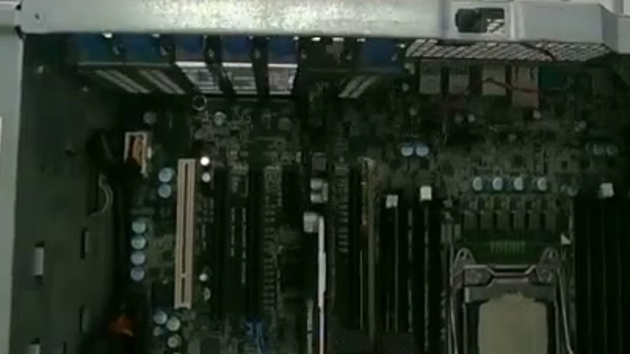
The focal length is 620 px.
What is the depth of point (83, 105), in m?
0.30
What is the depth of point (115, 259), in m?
0.36
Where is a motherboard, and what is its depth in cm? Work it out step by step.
Pixel: (312, 218)
Edges: (129, 255), (572, 223)
Span in pixels = √((572 − 129)² + (255 − 223)²) = 444 px
Actual span ≈ 27.2 cm
Depth = focal length × actual span ÷ span in pixels = 620 × 27.2 ÷ 444 = 38.0 cm
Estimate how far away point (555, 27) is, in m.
0.24
